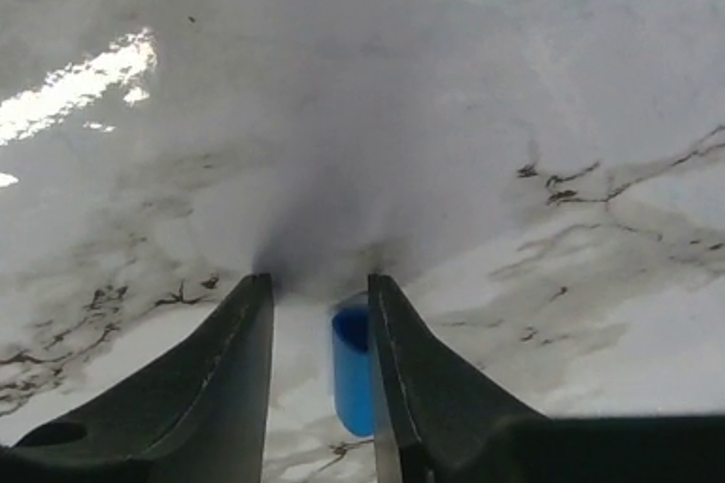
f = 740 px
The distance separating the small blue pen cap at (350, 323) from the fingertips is 11mm.
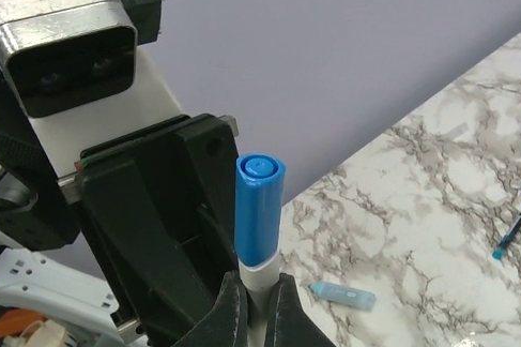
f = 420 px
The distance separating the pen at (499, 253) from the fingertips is 418mm.
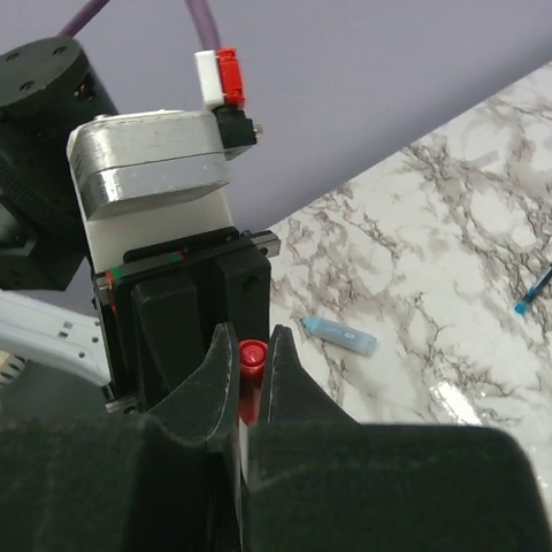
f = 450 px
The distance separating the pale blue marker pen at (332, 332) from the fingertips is 382mm.
